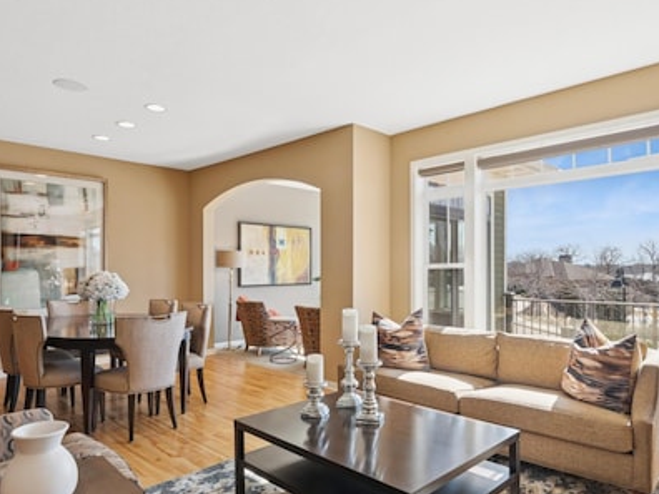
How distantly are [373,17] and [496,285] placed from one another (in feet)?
9.05

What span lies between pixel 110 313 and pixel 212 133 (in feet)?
7.10

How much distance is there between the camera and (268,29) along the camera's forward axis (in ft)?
10.1

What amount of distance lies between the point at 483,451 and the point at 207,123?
13.5ft

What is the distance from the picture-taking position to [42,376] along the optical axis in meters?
3.70

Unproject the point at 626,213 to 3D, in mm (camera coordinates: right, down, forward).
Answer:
(2406, -262, 3826)

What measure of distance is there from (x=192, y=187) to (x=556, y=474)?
20.0 ft

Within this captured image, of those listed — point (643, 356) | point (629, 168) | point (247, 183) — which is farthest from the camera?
point (247, 183)

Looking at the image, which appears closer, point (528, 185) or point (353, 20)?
point (353, 20)

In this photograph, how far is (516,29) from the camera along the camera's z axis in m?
3.05

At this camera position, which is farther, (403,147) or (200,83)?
(403,147)

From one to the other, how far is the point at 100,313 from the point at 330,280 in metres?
2.23

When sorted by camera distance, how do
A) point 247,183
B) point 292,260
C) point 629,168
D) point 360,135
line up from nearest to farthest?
point 629,168
point 360,135
point 247,183
point 292,260

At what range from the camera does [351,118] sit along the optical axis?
15.6ft

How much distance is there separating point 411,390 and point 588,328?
128 cm

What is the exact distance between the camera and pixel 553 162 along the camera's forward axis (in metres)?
4.19

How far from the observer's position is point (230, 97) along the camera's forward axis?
13.9 feet

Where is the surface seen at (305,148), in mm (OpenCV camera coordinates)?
(-259, -1077, 5409)

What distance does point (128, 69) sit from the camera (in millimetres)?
3683

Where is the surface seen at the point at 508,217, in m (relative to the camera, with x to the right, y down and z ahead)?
(1.72, -0.28, 4.55)

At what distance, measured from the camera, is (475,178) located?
467cm

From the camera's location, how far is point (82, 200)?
6.19 metres

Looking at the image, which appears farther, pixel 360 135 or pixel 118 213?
pixel 118 213
